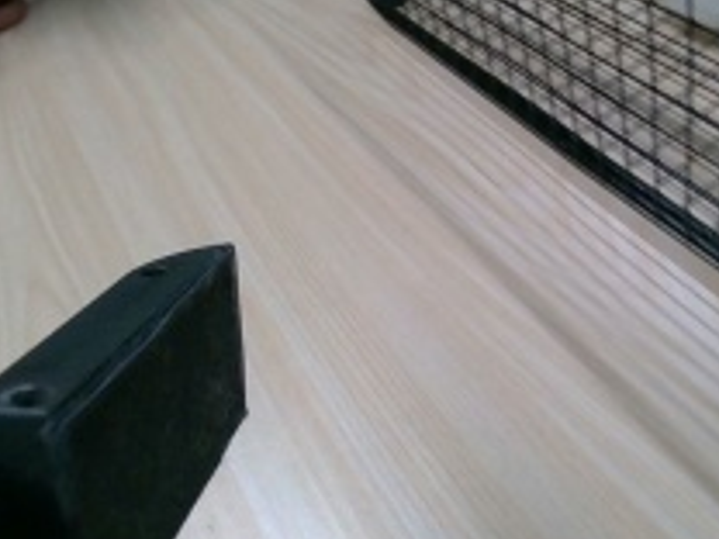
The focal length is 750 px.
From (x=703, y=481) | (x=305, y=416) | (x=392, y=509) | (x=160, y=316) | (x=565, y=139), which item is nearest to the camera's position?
(x=160, y=316)

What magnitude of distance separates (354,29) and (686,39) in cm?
16.0

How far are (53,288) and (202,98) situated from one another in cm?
11.2

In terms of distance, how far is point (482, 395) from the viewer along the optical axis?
216mm

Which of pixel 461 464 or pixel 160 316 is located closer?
pixel 160 316

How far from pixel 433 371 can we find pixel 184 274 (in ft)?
0.485

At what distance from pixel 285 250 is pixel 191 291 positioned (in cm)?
19.8

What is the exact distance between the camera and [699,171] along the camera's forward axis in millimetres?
236

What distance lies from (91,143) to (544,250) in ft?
0.768

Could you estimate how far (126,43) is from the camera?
43.3 centimetres

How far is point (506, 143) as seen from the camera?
0.914ft

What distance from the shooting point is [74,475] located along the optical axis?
66 mm

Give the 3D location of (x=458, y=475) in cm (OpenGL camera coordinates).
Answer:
(2.7, -5.5, -20.4)

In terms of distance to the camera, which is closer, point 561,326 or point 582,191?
point 561,326

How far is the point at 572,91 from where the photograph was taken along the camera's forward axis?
11.07 inches

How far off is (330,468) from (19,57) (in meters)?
0.356

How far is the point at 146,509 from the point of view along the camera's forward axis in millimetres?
77

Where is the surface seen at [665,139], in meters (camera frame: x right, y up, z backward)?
(0.107, 0.045, -0.249)

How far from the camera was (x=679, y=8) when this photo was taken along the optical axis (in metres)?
0.283

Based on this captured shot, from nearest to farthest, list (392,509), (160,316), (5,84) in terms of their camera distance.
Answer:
(160,316)
(392,509)
(5,84)

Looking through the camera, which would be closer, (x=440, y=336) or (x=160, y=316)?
(x=160, y=316)

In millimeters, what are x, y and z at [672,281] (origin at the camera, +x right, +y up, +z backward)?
(94, -4, -216)

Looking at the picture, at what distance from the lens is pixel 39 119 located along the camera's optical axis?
0.407m
